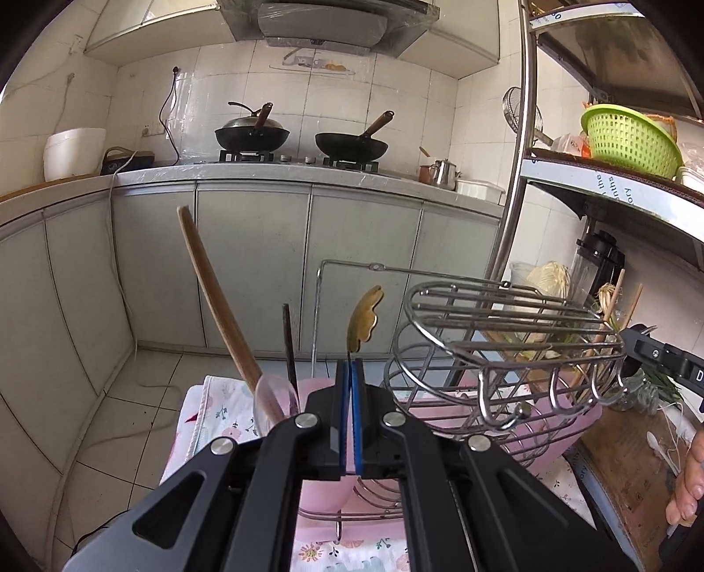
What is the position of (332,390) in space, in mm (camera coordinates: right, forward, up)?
(-7, 102, -36)

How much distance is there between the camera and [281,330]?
1.033 m

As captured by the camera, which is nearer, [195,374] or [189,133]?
[195,374]

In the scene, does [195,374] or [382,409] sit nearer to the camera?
[382,409]

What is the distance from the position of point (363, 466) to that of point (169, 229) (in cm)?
98.5

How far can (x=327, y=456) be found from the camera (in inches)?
2.69

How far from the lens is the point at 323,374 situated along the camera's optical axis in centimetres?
108.5

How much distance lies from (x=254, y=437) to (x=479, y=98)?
159.7 centimetres

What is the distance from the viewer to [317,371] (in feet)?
3.604

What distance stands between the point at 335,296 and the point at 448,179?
2.459ft

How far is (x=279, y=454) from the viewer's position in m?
0.062

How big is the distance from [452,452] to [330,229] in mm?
872

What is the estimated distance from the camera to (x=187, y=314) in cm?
92.4

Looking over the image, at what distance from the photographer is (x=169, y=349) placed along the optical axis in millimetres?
979

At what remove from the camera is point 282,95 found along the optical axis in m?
1.065

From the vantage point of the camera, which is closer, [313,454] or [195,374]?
[313,454]

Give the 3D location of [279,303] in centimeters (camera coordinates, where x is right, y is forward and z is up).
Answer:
(-25.8, 97.7, -1.5)

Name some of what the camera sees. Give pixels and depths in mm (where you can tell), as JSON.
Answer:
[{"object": "wire rack", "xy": [506, 343]}, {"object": "thin dark stick", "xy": [288, 348]}, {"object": "pink holder", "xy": [326, 489], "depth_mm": 136}, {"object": "pink basin", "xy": [555, 446]}, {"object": "clear plastic spoon", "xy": [269, 403]}, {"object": "small golden utensil", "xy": [363, 319], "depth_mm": 125}]
